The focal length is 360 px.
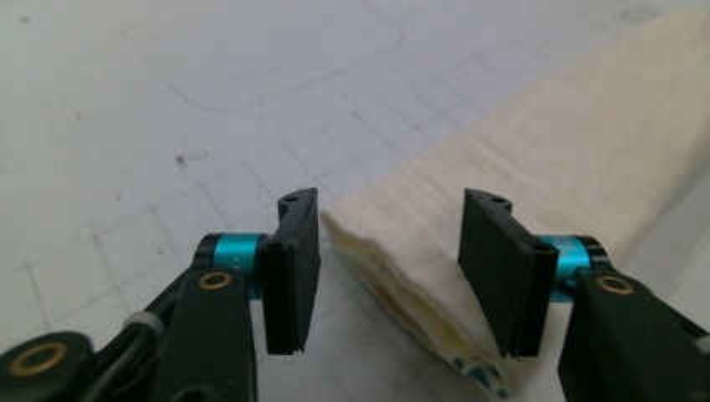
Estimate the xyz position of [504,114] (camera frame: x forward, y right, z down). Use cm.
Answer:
(18.9, 7.8, -4.5)

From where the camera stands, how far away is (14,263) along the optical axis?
11.9 centimetres

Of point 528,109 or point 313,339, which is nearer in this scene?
point 313,339

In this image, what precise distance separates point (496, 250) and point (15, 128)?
19.8 centimetres

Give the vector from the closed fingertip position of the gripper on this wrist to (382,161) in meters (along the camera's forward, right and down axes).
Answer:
(0.049, 0.003, -0.025)

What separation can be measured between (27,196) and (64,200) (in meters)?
0.014

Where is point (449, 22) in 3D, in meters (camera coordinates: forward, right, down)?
(0.251, 0.065, -0.124)

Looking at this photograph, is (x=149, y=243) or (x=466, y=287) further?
(x=149, y=243)

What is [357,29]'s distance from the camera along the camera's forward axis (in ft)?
0.768

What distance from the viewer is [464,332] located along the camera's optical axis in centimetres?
8.6

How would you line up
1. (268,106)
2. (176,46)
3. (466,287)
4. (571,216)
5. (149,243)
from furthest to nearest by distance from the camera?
(176,46) > (268,106) > (571,216) > (149,243) > (466,287)

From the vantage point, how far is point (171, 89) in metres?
0.181

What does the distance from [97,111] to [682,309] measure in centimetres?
25.2

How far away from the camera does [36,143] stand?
0.498ft

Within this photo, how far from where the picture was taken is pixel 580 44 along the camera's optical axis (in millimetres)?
250

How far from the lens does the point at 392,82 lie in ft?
0.657

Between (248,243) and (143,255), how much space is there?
68 millimetres

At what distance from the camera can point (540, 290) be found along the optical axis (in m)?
0.070

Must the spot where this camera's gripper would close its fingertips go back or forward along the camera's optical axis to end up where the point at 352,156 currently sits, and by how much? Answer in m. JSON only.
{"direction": "forward", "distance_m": 0.049}

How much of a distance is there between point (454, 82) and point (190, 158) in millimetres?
145

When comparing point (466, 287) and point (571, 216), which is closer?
point (466, 287)

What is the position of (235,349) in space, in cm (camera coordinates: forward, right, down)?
(5.2, -1.7, 2.1)

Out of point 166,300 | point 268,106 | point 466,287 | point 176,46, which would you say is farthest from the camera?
point 176,46

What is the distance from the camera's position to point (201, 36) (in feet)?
0.701

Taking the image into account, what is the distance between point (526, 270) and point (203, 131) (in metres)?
0.146

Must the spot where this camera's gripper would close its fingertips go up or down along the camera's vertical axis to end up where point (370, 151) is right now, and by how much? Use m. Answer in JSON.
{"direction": "up", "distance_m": 0.030}

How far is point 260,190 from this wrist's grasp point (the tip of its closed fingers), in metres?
0.059
